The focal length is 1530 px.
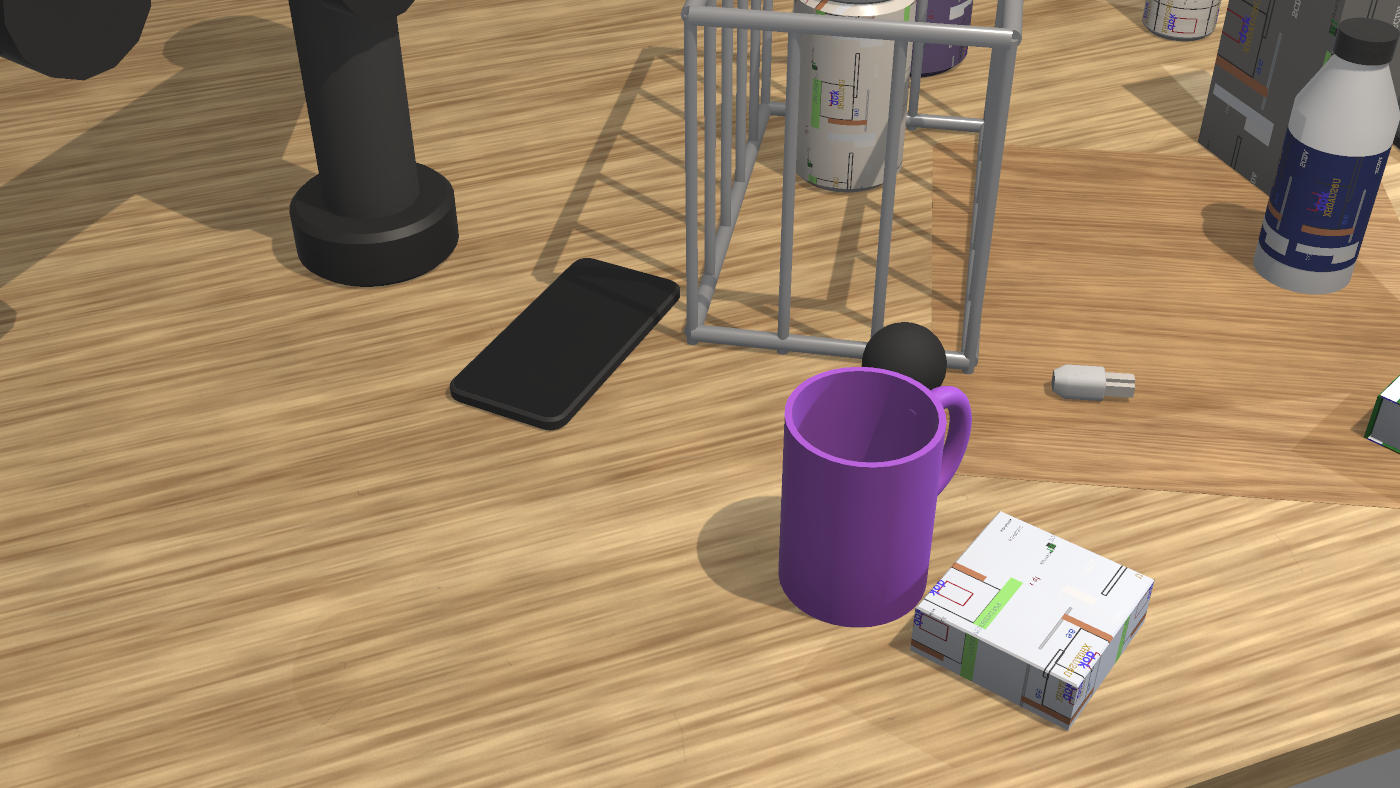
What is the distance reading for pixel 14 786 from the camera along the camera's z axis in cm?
59.5

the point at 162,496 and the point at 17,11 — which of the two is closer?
the point at 17,11

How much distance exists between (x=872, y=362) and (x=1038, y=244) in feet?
0.643

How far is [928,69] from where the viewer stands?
1070 millimetres

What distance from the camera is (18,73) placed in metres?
1.088

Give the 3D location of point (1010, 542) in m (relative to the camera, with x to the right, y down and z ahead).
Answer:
(0.135, 0.064, 0.663)

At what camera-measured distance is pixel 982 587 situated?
641 mm

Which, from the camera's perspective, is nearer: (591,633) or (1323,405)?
(591,633)

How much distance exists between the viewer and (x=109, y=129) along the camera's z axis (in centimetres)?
102.1

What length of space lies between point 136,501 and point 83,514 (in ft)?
0.079

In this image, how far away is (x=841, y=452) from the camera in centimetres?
68.2

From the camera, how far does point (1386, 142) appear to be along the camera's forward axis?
0.809 metres

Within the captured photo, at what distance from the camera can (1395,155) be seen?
98.9 cm

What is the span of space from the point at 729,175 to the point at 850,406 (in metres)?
0.256

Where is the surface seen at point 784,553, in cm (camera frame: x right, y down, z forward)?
(3.7, 6.9, 66.5)

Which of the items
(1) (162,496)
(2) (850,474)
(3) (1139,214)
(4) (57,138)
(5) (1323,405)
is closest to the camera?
(2) (850,474)

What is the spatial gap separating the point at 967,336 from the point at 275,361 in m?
0.365
